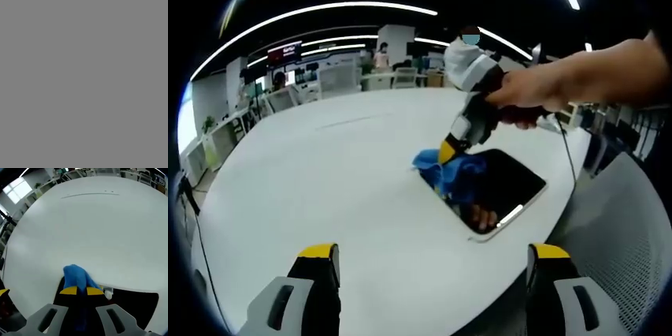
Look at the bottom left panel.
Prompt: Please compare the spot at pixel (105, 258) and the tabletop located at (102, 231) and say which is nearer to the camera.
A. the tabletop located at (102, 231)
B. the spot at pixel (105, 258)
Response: B. the spot at pixel (105, 258)

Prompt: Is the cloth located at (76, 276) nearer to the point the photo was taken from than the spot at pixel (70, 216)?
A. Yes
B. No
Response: A. Yes

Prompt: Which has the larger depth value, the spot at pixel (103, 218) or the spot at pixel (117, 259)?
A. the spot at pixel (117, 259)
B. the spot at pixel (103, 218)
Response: B. the spot at pixel (103, 218)

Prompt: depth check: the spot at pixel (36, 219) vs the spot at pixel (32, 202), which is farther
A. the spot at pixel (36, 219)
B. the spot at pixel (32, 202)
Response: B. the spot at pixel (32, 202)

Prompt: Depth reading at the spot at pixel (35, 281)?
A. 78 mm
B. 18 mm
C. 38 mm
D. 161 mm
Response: D. 161 mm

